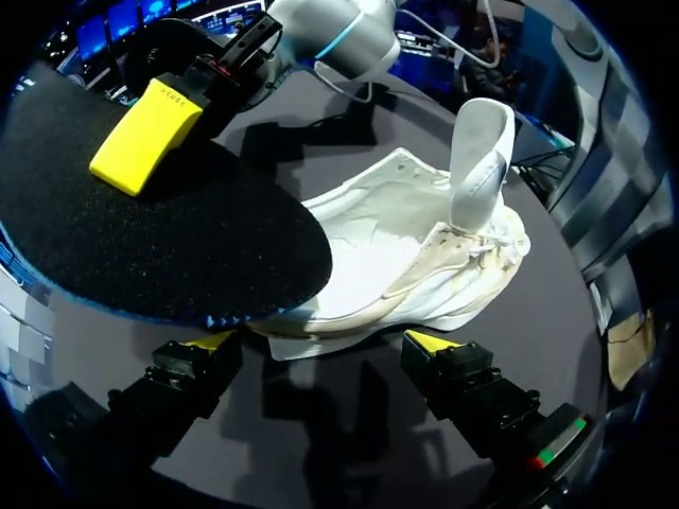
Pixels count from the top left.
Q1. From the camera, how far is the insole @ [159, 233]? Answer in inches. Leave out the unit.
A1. 2

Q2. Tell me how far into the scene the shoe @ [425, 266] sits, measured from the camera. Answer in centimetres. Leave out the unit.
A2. 10

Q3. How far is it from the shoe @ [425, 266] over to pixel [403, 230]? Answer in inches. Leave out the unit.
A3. 3

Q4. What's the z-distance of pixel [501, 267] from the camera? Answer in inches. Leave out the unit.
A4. 6

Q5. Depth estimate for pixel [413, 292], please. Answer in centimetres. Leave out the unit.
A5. 11

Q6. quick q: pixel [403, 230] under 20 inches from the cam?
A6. yes

